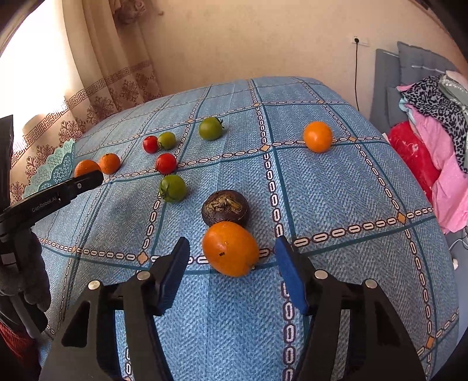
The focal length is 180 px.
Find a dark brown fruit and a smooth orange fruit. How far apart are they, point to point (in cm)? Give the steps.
Dark brown fruit: at (225, 205), depth ≈ 14.3 cm
Smooth orange fruit: at (230, 248), depth ≈ 11.0 cm
Gap in the image plane ≈ 2.5 cm
Depth gap = 14.3 - 11.0 = 3.3 cm
Total distance = sqrt(gap in the image plane^2 + depth gap^2) = sqrt(2.5^2 + 3.3^2) = 4.1 cm
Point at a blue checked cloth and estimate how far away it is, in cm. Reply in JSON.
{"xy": [353, 209], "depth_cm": 13.2}
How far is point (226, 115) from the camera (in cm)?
30.0
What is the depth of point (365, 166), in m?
0.17
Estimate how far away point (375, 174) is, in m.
0.15
